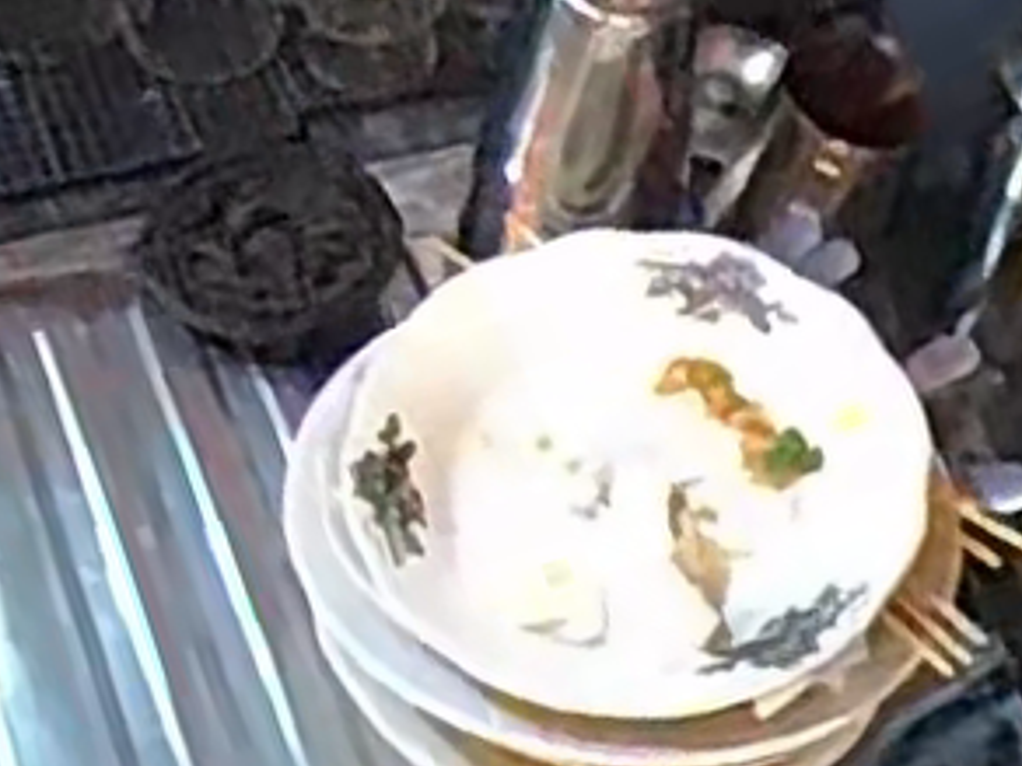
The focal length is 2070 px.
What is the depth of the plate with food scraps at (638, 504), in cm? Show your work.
Opposite edges: (336, 466), (935, 466)
True size ≈ 19.8 cm
Size in the image = 935 − 336 = 599 px
Depth = focal length × true size / size in the image = 2070 × 19.8 / 599 = 68.4 cm
